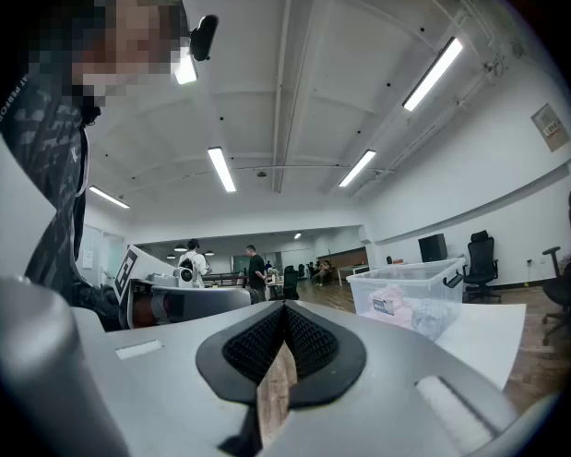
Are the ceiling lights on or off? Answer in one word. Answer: On
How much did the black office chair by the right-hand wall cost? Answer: I can't tell the chair's price from this photo.
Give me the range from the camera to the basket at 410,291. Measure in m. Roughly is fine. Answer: 0.4 m
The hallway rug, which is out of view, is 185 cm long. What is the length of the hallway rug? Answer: It's 185 cm long.
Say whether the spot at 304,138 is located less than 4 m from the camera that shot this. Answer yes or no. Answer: yes
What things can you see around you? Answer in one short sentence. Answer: I can see a clear plastic bin with pink and pale items in it, black office chairs, ceiling lights, a framed picture on the wall, several people and my gripper.
